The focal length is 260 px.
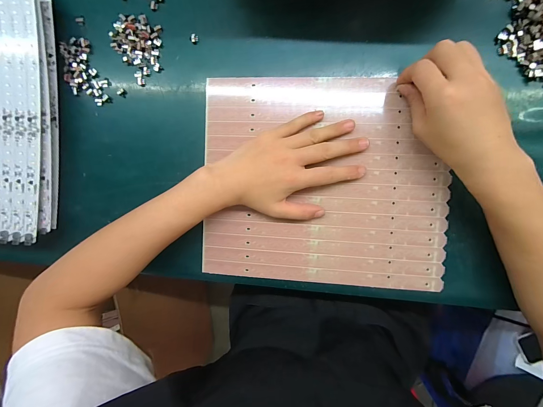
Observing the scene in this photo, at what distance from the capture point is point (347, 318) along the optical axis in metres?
0.38

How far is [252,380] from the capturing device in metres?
0.24

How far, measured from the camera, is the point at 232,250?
0.33 metres

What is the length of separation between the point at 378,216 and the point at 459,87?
0.14 meters

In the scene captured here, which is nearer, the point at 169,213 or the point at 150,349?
the point at 169,213

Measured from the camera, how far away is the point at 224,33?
0.32m

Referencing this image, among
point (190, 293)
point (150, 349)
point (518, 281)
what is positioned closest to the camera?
point (518, 281)

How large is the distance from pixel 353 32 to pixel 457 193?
218mm

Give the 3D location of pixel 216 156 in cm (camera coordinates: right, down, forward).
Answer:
(-6.8, -5.8, 32.1)

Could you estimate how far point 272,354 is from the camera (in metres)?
0.27

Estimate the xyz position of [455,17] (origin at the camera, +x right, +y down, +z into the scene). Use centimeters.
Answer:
(20.2, -20.4, 28.6)

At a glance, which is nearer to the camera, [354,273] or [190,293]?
[354,273]

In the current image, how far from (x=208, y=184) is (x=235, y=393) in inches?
7.63

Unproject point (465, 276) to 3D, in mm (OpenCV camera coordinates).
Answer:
(222, 84, 298)

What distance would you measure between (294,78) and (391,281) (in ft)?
0.86

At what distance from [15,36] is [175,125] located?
0.667 feet

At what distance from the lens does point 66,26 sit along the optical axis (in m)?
0.33

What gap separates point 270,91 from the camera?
1.006 feet

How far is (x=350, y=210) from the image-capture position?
30.5cm

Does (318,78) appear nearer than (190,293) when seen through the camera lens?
Yes

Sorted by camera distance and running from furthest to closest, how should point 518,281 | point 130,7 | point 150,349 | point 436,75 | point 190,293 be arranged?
point 190,293, point 150,349, point 130,7, point 518,281, point 436,75

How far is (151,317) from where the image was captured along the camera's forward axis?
71.9cm

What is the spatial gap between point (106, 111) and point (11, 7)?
14.3 cm
